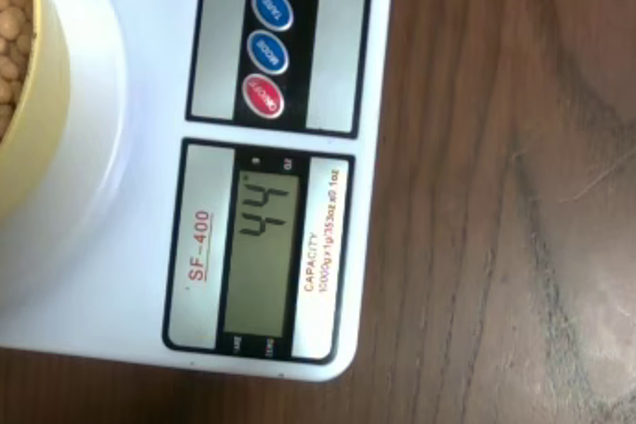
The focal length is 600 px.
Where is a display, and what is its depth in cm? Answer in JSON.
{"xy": [268, 190], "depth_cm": 19.6}
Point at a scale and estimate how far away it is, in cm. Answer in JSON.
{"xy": [174, 259], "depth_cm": 19.5}
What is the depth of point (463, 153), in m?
0.207
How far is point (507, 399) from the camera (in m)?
0.200
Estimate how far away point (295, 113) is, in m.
0.198
